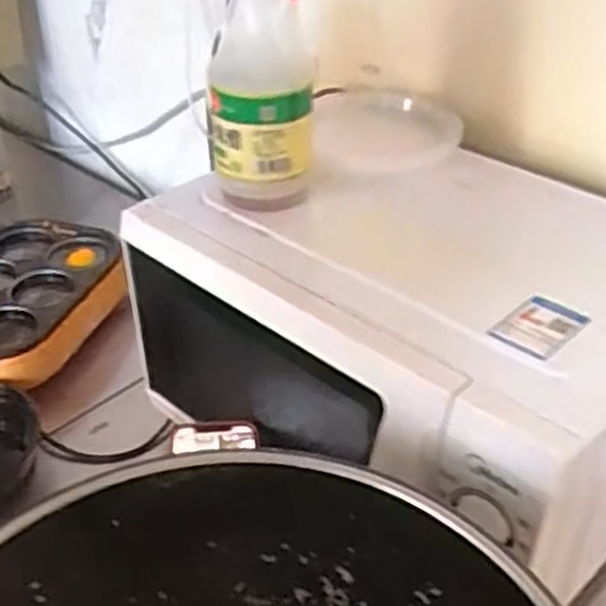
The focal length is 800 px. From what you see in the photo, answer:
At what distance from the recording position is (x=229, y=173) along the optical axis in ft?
2.353

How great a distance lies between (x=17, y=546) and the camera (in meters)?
0.462

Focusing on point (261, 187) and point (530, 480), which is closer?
point (530, 480)

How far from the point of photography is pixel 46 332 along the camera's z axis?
93.7 cm

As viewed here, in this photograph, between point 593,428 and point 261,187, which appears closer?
point 593,428

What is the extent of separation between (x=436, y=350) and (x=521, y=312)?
0.086m

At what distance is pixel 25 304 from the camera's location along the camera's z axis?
101.8 cm

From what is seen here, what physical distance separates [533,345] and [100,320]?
25.08 inches

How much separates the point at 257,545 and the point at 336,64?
0.636 m

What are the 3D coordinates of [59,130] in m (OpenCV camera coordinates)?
(-0.445, -0.315, 1.477)

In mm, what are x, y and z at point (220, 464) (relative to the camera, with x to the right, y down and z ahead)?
(-53, 103, 508)

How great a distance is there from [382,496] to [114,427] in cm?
48.6

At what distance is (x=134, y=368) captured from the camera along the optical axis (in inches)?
38.42

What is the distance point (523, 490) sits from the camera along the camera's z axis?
19.93 inches

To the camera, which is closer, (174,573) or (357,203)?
(174,573)

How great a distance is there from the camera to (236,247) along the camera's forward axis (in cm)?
69.9

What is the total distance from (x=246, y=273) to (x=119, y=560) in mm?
254

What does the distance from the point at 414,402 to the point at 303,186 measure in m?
0.261

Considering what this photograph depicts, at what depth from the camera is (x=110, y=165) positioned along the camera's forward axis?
1428 mm

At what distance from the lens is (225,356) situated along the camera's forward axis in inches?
39.42

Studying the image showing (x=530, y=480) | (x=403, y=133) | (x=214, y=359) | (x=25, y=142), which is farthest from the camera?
(x=25, y=142)

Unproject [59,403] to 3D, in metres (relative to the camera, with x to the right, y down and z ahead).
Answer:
(-0.290, 0.119, 0.941)

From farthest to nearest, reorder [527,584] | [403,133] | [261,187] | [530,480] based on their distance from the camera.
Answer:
[403,133]
[261,187]
[530,480]
[527,584]
